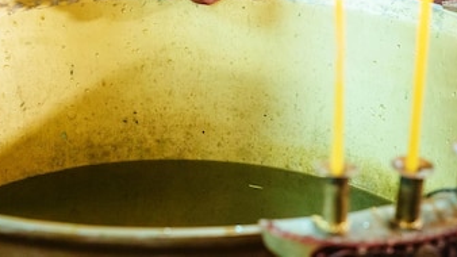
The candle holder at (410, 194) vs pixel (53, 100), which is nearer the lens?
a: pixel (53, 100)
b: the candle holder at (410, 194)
b: the candle holder at (410, 194)
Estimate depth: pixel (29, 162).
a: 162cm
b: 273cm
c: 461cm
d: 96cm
a: 162cm
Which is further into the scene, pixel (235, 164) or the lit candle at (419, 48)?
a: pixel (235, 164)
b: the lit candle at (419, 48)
a: pixel (235, 164)
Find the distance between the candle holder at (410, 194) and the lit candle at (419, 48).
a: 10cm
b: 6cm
a: 10cm
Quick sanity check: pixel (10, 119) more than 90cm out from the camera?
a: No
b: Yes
b: Yes
